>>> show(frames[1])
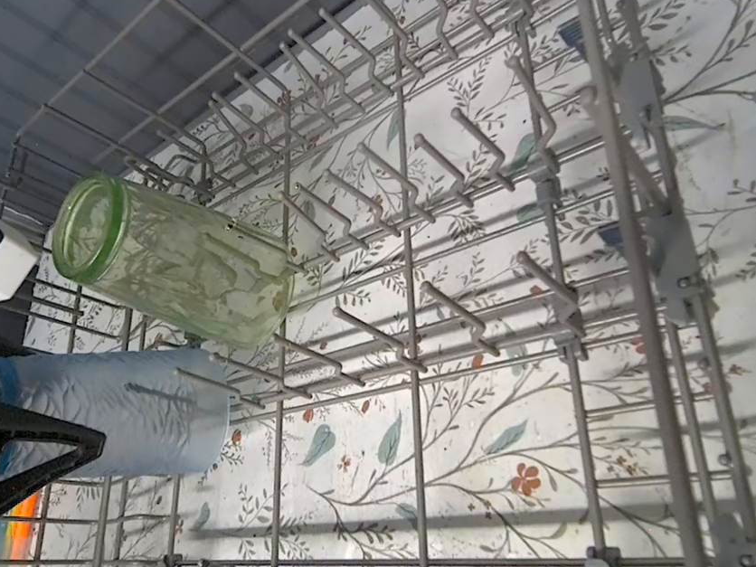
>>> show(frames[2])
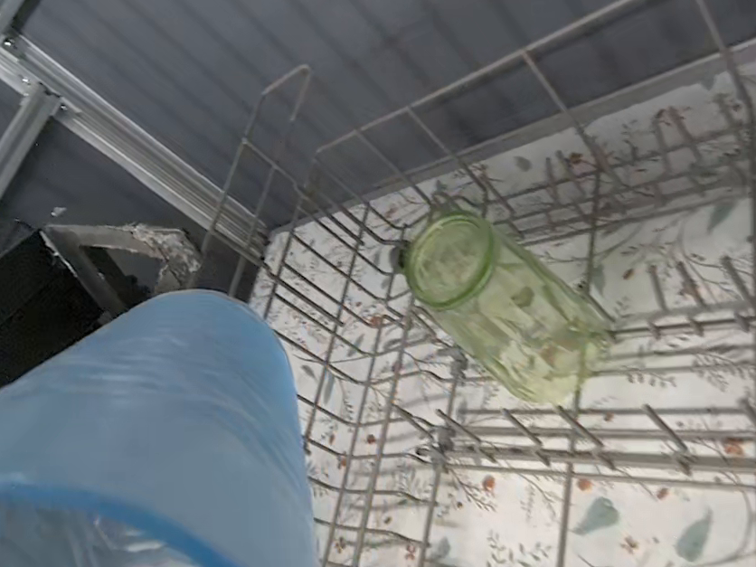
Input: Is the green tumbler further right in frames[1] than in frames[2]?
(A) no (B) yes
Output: (A)
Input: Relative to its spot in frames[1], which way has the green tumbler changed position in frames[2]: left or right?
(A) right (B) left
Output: (A)
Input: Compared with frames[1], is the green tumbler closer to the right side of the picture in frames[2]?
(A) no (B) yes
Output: (B)
